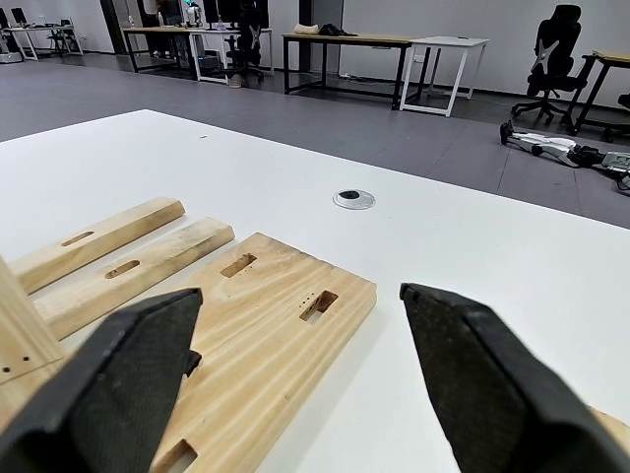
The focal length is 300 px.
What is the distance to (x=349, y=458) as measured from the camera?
167 mm

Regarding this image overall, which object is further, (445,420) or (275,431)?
(275,431)

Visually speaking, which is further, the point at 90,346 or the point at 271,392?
the point at 271,392

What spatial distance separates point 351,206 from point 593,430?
0.343 meters

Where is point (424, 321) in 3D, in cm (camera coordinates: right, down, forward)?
(3.2, 1.8, 8.5)

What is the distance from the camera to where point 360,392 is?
19.4 cm

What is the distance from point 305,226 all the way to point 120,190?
0.869 feet

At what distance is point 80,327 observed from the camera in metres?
0.229

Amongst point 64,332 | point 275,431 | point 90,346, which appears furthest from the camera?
point 64,332

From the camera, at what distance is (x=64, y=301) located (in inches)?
9.07

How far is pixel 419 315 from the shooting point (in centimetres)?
8.8

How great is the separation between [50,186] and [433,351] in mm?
538

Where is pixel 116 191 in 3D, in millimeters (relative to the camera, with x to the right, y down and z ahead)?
(-264, -92, 406)

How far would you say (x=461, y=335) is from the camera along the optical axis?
0.067m

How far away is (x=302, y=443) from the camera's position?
173 mm

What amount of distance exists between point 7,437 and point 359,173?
43.4 centimetres

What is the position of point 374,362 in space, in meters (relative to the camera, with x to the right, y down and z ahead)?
(0.044, 0.072, 0.210)

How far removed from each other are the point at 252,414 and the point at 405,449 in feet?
0.291

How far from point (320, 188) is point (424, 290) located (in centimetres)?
33.7

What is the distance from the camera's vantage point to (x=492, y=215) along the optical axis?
353mm

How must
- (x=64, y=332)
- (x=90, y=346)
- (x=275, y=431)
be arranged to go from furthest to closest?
1. (x=64, y=332)
2. (x=275, y=431)
3. (x=90, y=346)

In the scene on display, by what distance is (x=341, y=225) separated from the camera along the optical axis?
34.4 centimetres
